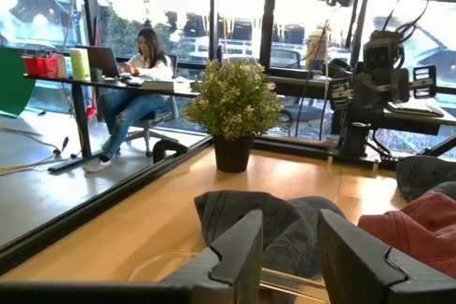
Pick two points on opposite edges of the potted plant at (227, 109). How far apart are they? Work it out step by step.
Actual size ~ 15.6 cm
Endpoints: (193, 88), (263, 133)
Size in pixels = sqrt((263 - 193)**2 + (133 - 88)**2) = 83 px
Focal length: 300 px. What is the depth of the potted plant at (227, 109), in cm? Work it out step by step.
Distance from the camera = focal length * actual size / size in pixels = 300 * 15.6 / 83 = 56.4 cm
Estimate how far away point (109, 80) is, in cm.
235.3
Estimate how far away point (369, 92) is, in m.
0.54
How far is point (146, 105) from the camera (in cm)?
302.0
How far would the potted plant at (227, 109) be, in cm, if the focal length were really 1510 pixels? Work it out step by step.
Distance from the camera = focal length * actual size / size in pixels = 1510 * 15.6 / 83 = 283.8 cm
